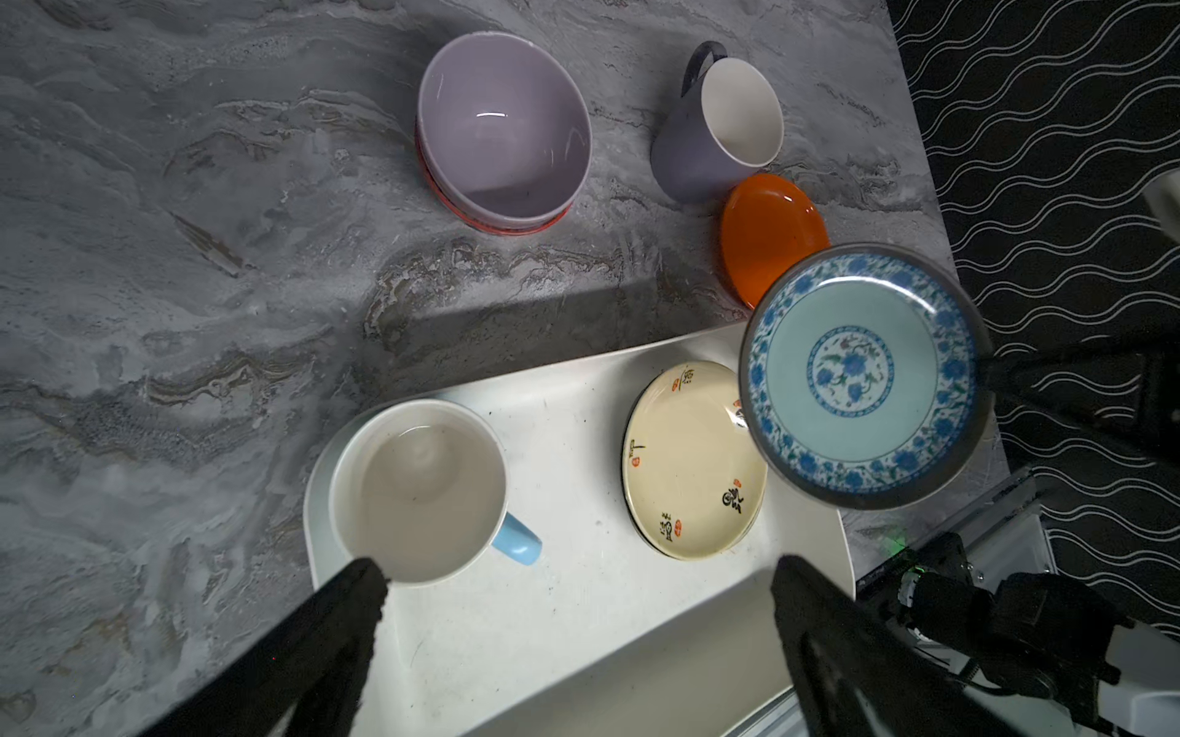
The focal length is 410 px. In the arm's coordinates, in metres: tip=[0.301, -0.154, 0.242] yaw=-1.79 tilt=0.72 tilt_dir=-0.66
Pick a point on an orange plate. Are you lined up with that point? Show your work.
Orange plate: at (772, 223)
Where the gripper would land if it went straight down: (479, 484)
Gap right in the picture ≈ 0.312 m
Gap up in the picture ≈ 0.230 m
Picture right, in the arm's axes = (cos(yaw), sin(yaw)) = (cos(-1.79), sin(-1.79)) = (-0.217, -0.976)
Picture up, in the arm's axes = (-sin(yaw), cos(yaw)) = (0.976, -0.217)
Move = gap right × picture right + gap up × picture up = 0.312 × (-0.217, -0.976) + 0.230 × (0.976, -0.217) = (0.157, -0.354) m
Goal = tip + move = (0.301, -0.154) + (0.157, -0.354) = (0.458, -0.508) m
Distance to move = √(0.157² + (-0.354)²) = 0.387 m
Lined up (within 0.02 m)? 0.387 ≥ 0.02, so no
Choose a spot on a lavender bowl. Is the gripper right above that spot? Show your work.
Lavender bowl: at (501, 105)
Where the gripper would land if it went straight down: (479, 484)
Gap right in the picture ≈ 0.009 m
Gap up in the picture ≈ 0.248 m
Picture right, in the arm's axes = (cos(yaw), sin(yaw)) = (cos(-1.79), sin(-1.79)) = (-0.217, -0.976)
Picture up, in the arm's axes = (-sin(yaw), cos(yaw)) = (0.976, -0.217)
Move = gap right × picture right + gap up × picture up = 0.009 × (-0.217, -0.976) + 0.248 × (0.976, -0.217) = (0.240, -0.063) m
Goal = tip + move = (0.301, -0.154) + (0.240, -0.063) = (0.541, -0.217) m
Distance to move = √(0.240² + (-0.063)²) = 0.248 m
Lined up (within 0.02 m)? 0.248 ≥ 0.02, so no
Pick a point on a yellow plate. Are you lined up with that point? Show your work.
Yellow plate: at (694, 467)
Where the gripper would land if it went straight down: (479, 484)
Gap right in the picture ≈ 0.194 m
Gap up in the picture ≈ -0.004 m
Picture right, in the arm's axes = (cos(yaw), sin(yaw)) = (cos(-1.79), sin(-1.79)) = (-0.217, -0.976)
Picture up, in the arm's axes = (-sin(yaw), cos(yaw)) = (0.976, -0.217)
Move = gap right × picture right + gap up × picture up = 0.194 × (-0.217, -0.976) + (-0.004) × (0.976, -0.217) = (-0.046, -0.188) m
Goal = tip + move = (0.301, -0.154) + (-0.046, -0.188) = (0.255, -0.342) m
Distance to move = √((-0.046)² + (-0.188)²) = 0.194 m
Lined up (within 0.02 m)? 0.194 ≥ 0.02, so no
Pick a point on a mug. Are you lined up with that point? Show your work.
Mug: at (702, 167)
Where the gripper would land if it went straight down: (479, 484)
Gap right in the picture ≈ 0.178 m
Gap up in the picture ≈ 0.232 m
Picture right, in the arm's axes = (cos(yaw), sin(yaw)) = (cos(-1.79), sin(-1.79)) = (-0.217, -0.976)
Picture up, in the arm's axes = (-sin(yaw), cos(yaw)) = (0.976, -0.217)
Move = gap right × picture right + gap up × picture up = 0.178 × (-0.217, -0.976) + 0.232 × (0.976, -0.217) = (0.188, -0.224) m
Goal = tip + move = (0.301, -0.154) + (0.188, -0.224) = (0.489, -0.378) m
Distance to move = √(0.188² + (-0.224)²) = 0.292 m
Lined up (within 0.02 m)? 0.292 ≥ 0.02, so no
